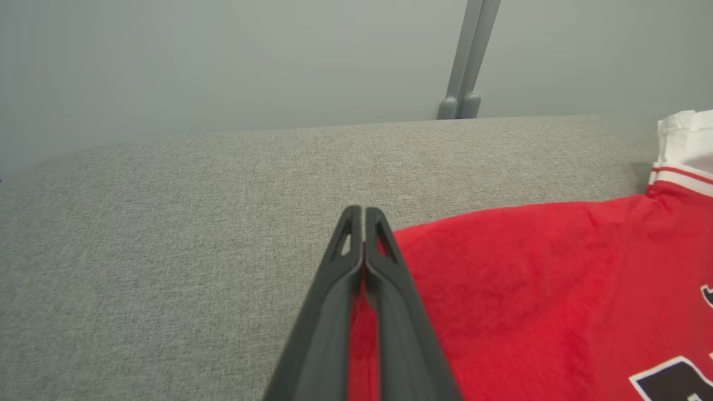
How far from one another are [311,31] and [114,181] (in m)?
0.311

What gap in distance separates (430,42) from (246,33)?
0.262m

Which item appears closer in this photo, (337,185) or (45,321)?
(45,321)

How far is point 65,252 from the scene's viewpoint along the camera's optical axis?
187 mm

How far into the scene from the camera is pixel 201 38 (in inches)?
15.69

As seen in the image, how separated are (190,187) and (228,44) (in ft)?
0.883

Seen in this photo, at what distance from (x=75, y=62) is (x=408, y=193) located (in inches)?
17.92

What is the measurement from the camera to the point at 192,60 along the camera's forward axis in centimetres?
41.4

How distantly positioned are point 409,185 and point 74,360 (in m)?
0.221

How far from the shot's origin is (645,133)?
1.041ft

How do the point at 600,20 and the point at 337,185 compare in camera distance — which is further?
the point at 600,20

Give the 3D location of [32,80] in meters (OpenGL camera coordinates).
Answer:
(-0.421, 0.157, -0.380)

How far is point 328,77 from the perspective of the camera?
18.73 inches

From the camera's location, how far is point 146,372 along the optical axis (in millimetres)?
139

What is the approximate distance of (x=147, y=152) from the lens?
0.890 ft

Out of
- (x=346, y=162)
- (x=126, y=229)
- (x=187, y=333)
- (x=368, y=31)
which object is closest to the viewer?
(x=187, y=333)

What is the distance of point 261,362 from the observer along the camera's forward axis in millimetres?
143

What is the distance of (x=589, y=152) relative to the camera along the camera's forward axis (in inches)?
11.21

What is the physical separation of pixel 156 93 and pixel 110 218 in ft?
0.983

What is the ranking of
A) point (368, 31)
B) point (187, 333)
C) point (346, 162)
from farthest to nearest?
point (368, 31) > point (346, 162) > point (187, 333)

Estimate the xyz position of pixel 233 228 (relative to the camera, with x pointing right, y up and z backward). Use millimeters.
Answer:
(-81, -18, -204)

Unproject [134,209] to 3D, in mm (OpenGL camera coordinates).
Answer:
(-156, -6, -215)

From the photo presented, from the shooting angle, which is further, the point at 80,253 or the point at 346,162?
the point at 346,162
